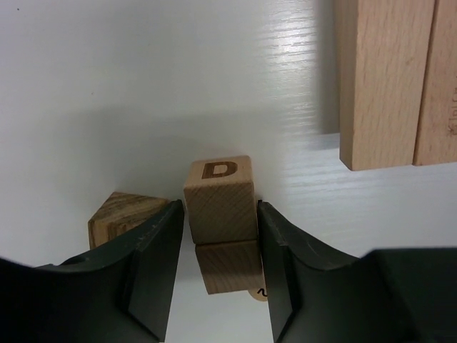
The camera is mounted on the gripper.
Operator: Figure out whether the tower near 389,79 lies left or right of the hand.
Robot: Right
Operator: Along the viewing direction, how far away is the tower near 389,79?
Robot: About 10cm
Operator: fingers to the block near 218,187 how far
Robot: About 4cm
